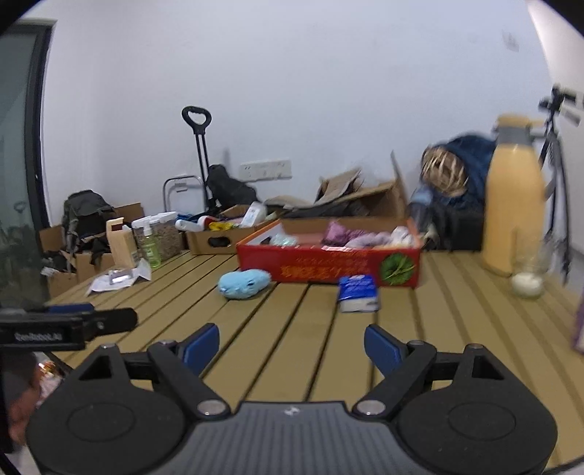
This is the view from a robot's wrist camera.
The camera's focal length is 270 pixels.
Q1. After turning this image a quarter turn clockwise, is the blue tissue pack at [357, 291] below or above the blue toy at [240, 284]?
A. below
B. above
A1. A

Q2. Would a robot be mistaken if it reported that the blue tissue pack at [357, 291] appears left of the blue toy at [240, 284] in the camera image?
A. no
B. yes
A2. B

